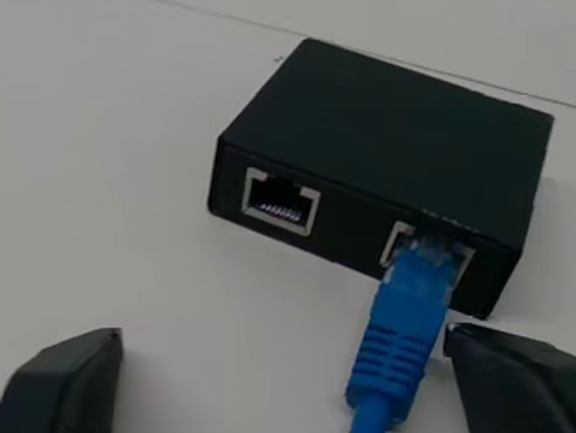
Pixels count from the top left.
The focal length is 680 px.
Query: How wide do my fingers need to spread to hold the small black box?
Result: 5.3 cm or so.
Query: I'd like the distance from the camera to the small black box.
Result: That's 11.9 cm.
